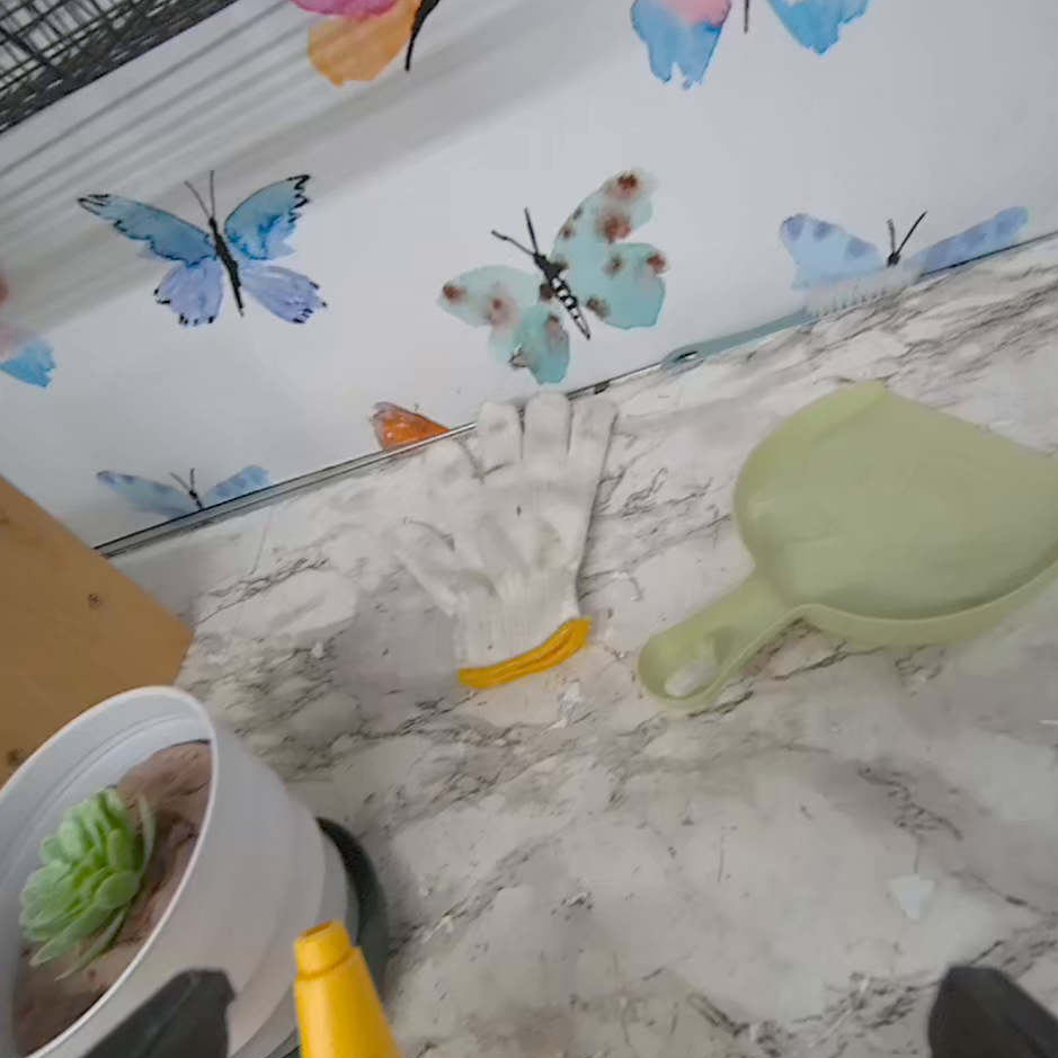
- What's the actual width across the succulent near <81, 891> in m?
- ~0.04 m
